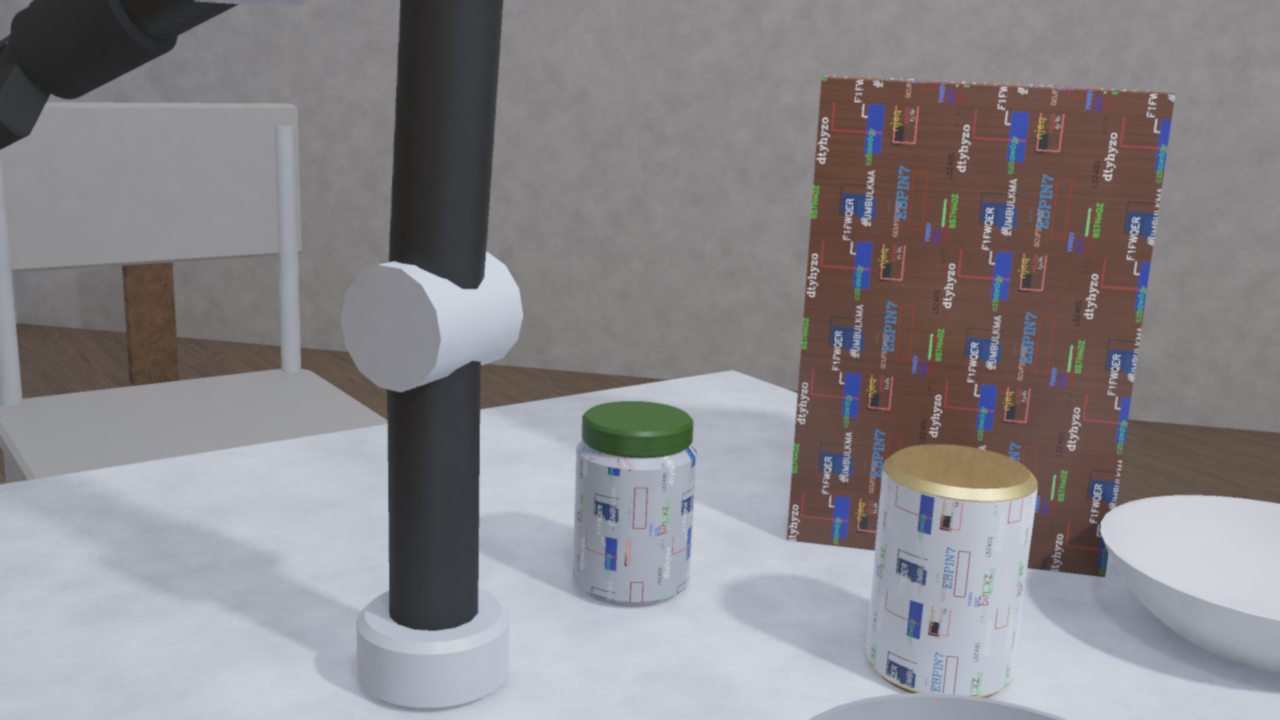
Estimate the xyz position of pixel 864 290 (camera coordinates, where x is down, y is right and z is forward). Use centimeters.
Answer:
(-4.2, 13.5, 74.7)

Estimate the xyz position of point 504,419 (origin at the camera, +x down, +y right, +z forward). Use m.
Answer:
(0.049, -0.111, 1.021)

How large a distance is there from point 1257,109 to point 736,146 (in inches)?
52.80

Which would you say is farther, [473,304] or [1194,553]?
[1194,553]

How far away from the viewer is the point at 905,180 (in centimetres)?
72.7

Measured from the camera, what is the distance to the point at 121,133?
1649 millimetres

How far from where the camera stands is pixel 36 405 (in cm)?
164.2

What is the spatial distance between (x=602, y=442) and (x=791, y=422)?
40.1cm

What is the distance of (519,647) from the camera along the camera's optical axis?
0.64 meters

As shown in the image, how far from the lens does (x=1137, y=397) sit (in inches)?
134.54

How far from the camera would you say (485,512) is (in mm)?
821

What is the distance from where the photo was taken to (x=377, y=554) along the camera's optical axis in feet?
2.46

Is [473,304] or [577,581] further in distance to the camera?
[577,581]

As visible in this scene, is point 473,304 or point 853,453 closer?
point 473,304

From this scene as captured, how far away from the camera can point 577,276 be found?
11.864ft

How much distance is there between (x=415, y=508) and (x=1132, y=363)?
1.397 ft

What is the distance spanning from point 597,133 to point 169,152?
1.92m
